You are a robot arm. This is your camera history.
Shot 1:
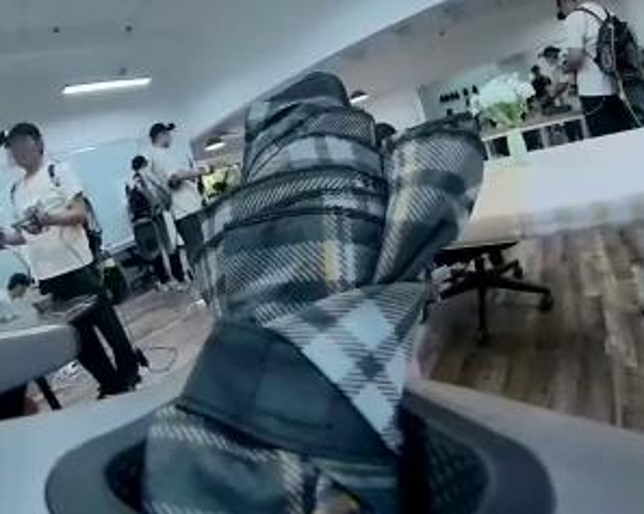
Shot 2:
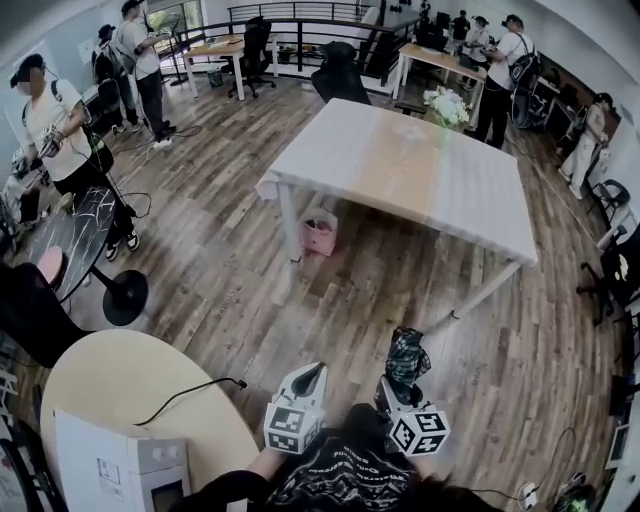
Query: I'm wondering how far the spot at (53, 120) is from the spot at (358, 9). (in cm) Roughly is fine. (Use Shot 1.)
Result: approximately 456 cm
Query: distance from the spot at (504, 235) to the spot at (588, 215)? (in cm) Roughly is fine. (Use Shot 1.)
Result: approximately 18 cm
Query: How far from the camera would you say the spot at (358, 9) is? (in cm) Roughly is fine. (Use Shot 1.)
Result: approximately 317 cm
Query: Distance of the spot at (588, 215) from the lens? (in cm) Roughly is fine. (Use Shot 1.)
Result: approximately 57 cm
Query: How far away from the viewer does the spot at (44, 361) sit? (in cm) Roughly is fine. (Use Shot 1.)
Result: approximately 14 cm
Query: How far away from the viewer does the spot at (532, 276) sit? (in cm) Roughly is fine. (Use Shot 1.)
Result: approximately 186 cm
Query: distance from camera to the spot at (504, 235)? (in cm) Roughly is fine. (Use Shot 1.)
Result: approximately 68 cm
